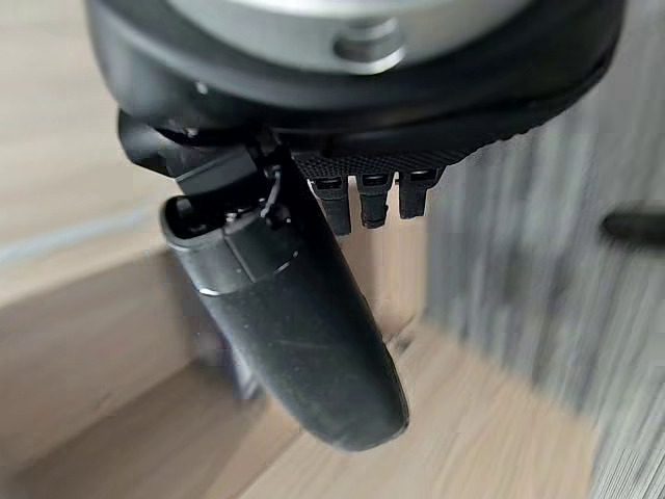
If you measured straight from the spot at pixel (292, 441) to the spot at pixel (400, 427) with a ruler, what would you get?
20.3in.
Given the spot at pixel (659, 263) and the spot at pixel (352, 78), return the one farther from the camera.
The spot at pixel (659, 263).
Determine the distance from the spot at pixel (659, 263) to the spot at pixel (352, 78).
26.1in.
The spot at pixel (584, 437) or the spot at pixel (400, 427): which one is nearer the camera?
The spot at pixel (400, 427).
